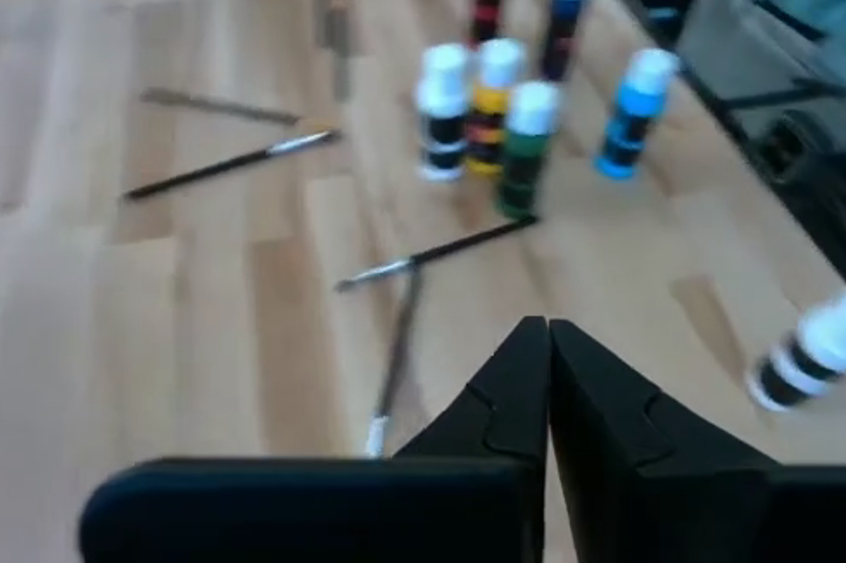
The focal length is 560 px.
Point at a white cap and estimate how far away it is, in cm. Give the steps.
Pixel: (534, 104)
Opposite edges: (530, 133), (537, 82)
Span in pixels = √((537 − 530)² + (133 − 82)²) = 51 px
Real span ≈ 3.1 cm
Distance = focal length × real span ÷ span in pixels = 560 × 3.1 ÷ 51 = 34.0 cm
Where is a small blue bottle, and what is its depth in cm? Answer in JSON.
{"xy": [653, 68], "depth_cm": 37.4}
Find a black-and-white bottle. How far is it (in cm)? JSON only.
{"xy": [836, 339], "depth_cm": 28.2}
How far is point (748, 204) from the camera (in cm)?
44.7
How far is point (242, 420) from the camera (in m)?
0.301
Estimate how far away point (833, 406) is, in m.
0.346
